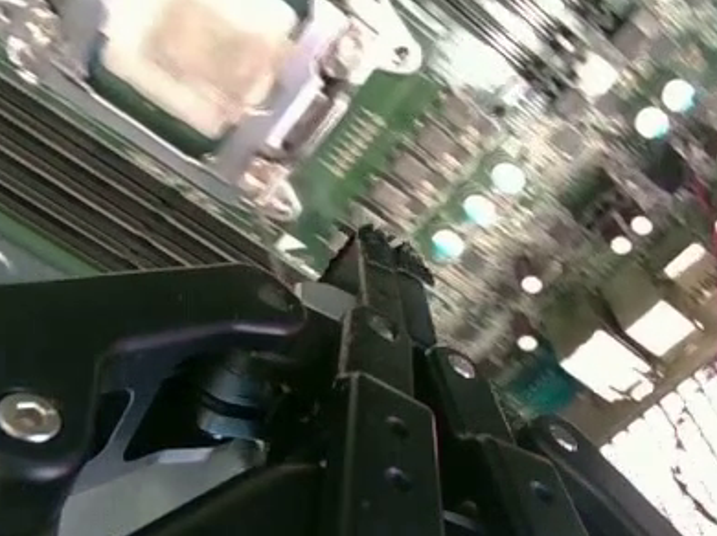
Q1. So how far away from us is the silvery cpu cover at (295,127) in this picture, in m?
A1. 0.207

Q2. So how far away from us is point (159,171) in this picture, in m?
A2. 0.219

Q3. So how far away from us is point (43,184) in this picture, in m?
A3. 0.217

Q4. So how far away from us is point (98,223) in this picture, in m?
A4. 0.224

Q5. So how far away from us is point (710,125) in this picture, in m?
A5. 0.213

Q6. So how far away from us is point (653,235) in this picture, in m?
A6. 0.228

